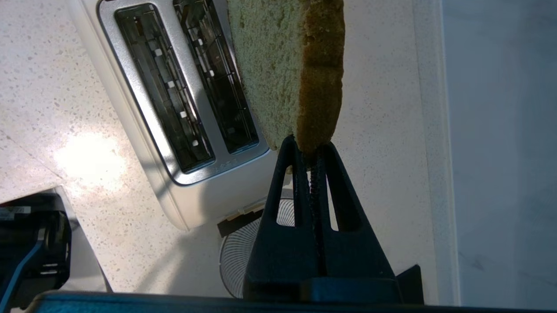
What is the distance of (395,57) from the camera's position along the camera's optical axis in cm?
48.3

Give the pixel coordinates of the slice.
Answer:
(282, 69)

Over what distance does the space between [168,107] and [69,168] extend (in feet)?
0.679

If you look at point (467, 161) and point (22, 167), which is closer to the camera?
point (22, 167)

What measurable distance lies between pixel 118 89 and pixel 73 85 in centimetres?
17.3

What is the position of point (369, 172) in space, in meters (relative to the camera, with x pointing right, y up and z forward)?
(0.163, -0.030, 0.513)

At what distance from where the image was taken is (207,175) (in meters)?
0.242

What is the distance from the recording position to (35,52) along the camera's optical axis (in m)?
0.306

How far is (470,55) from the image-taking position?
1.424ft

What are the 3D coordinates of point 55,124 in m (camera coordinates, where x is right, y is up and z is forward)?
(-0.257, 0.037, 0.324)

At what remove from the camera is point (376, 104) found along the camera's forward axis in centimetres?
49.0

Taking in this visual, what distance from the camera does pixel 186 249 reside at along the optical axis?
0.412 meters

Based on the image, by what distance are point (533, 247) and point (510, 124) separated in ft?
0.673

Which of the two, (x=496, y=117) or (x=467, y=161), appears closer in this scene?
(x=496, y=117)

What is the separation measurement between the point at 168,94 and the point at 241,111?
6.0cm

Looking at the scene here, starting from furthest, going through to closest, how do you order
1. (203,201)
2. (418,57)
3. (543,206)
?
(418,57) > (543,206) > (203,201)

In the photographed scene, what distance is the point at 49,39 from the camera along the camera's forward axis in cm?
30.8

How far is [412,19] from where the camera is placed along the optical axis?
47.8 cm
